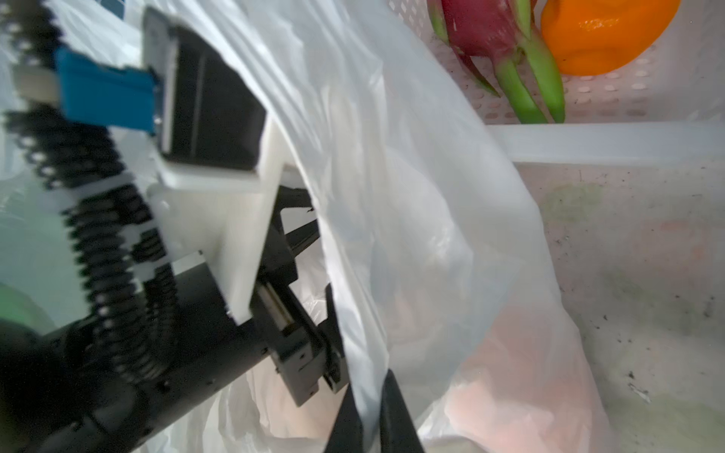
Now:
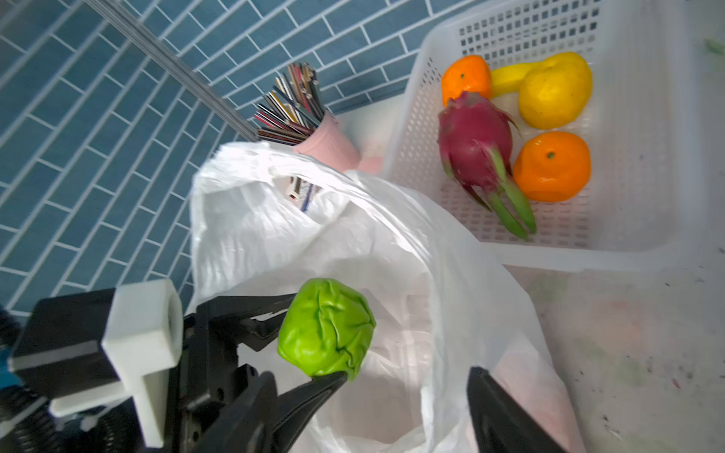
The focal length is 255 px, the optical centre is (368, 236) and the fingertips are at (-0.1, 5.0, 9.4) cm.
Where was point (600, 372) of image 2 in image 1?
[632, 317]
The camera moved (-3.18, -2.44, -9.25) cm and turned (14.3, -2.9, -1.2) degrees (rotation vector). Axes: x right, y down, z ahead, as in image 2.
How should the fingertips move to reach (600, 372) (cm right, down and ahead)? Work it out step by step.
Match in image 1: (632, 317)
Lens distortion: small
Corrected for the turn = (632, 317) rotated by (-14.3, 2.9, 1.2) degrees = (696, 410)
Parallax in x = 696 − 600 = 96 px
Pixels from centre = 696 − 368 = 328 px
Depth = (focal length × move right − pixels from centre × move ahead) / parallax = (255 × (-3.18) − 328 × (-9.25)) / 96 = (-810.9 − (-3034)) / 96 = 2223.1 / 96 = 23.2 cm
Right of the camera ≈ 21.1 cm
Down from the camera ≈ 11.5 cm
From the fingertips = (right, down, depth) − fingertips = (21.1, 11.5, 23.2) − (-0.1, 5.0, 9.4) = (21.2, 6.5, 13.8) cm
Would the fingertips close on that exact spot? no
